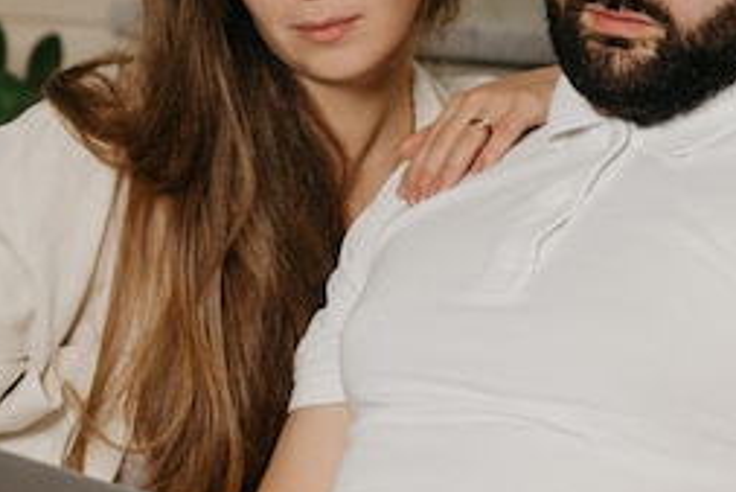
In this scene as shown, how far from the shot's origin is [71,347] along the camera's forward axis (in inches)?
96.2

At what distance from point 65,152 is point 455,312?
471mm

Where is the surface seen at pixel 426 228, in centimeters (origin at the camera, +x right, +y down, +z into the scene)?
(5, -1, 221)

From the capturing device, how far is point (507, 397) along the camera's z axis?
2053mm

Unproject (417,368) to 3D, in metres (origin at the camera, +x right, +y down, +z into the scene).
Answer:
(0.04, 0.09, 2.12)

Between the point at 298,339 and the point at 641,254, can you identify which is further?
the point at 298,339

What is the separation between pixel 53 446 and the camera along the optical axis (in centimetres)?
245

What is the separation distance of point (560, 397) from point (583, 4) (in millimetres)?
294

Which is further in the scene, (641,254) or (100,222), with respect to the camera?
(100,222)

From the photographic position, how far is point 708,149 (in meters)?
2.07

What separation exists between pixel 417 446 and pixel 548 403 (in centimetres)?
12

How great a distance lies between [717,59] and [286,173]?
1.73 feet

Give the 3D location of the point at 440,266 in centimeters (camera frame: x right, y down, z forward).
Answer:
(6, 2, 216)

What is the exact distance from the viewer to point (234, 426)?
235 centimetres

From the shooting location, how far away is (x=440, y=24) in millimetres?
2513

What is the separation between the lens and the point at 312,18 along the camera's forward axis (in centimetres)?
236

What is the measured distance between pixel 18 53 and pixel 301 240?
1.92 metres

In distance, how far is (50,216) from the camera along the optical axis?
94.7 inches

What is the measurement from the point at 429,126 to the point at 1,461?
70 centimetres

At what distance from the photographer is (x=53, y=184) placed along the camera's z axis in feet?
7.91
